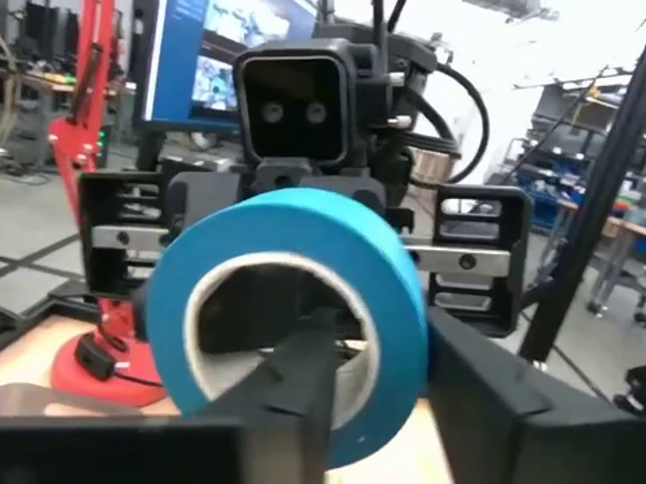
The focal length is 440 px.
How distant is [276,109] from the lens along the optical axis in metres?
0.182

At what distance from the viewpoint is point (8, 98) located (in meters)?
4.001

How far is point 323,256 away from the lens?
0.086m

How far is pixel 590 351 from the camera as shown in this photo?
316.3 centimetres

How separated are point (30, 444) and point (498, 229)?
6.34 inches

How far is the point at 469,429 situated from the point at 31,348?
62.7 cm

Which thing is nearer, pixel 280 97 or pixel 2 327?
pixel 280 97

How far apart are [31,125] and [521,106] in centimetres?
521.8

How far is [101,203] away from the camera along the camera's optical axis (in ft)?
0.641

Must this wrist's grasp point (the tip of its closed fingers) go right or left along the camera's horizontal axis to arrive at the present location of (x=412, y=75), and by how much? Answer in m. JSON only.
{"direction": "right", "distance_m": 0.036}

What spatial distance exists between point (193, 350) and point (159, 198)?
113mm

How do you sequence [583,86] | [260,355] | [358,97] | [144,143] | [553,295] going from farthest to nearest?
[583,86] → [144,143] → [553,295] → [358,97] → [260,355]

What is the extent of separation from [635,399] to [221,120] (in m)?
1.028

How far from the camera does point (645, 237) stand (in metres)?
3.820

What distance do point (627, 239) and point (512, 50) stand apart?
8.232ft

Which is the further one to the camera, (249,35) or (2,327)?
(249,35)

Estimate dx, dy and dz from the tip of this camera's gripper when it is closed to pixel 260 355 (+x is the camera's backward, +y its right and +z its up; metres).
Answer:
(-0.003, -0.029, -0.009)

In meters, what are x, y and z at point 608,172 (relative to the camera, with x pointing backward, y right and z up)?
(-0.589, 0.397, 0.096)

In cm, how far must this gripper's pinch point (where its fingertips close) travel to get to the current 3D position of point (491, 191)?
8.5

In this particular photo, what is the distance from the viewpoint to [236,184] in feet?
0.541

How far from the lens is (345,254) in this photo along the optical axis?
3.34 inches

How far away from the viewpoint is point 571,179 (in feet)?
16.586

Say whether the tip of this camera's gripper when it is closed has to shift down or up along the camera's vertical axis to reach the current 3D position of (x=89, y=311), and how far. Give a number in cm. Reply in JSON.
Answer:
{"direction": "down", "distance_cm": 8.0}

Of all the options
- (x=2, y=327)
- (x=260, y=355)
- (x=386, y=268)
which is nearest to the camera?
(x=386, y=268)

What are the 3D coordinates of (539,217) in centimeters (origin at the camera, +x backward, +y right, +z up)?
(-527.8, 266.2, 30.7)

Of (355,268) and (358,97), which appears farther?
(358,97)

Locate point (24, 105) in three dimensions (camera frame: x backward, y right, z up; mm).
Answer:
(-4249, -2865, 1314)
